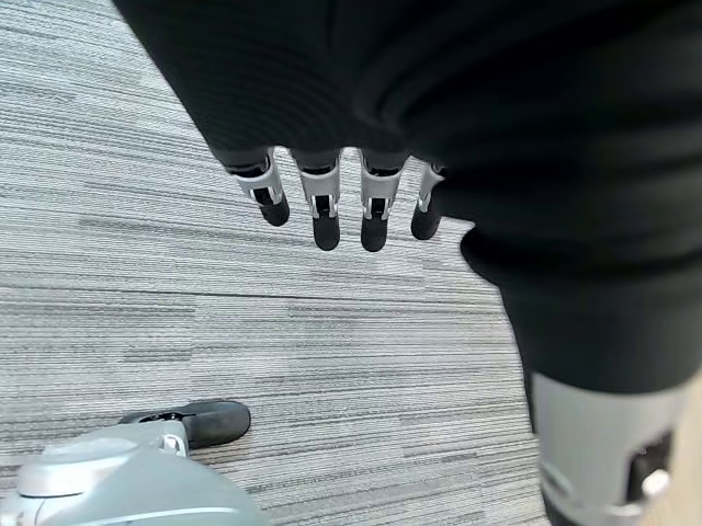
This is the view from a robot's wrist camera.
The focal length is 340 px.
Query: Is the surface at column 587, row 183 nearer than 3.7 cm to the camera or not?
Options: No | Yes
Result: No
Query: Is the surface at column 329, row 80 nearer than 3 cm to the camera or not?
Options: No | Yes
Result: No
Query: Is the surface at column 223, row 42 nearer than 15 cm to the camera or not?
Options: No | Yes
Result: Yes
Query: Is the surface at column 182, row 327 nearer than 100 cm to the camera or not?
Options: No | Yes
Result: Yes
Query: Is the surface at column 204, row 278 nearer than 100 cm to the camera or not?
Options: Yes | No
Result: Yes
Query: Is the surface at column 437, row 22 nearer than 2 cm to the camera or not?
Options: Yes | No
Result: No
